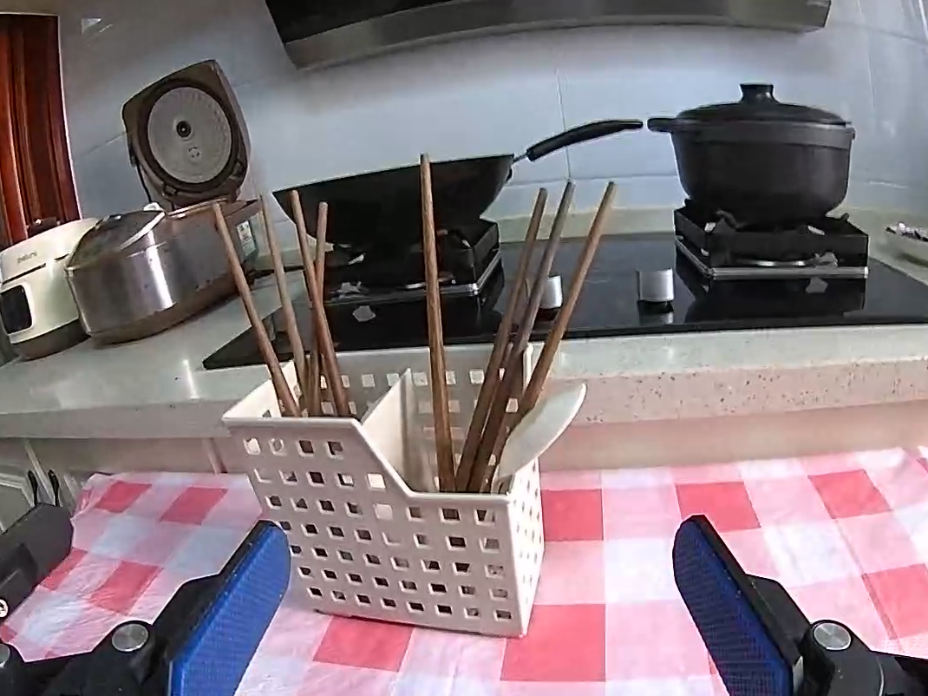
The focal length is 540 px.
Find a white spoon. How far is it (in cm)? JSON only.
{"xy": [539, 429], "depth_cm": 23.9}
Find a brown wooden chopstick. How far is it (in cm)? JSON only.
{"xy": [264, 347], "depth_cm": 28.4}
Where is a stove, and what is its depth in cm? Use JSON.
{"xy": [877, 292], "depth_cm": 45.4}
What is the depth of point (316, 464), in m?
0.251
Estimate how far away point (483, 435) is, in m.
0.286
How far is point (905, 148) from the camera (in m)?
0.721
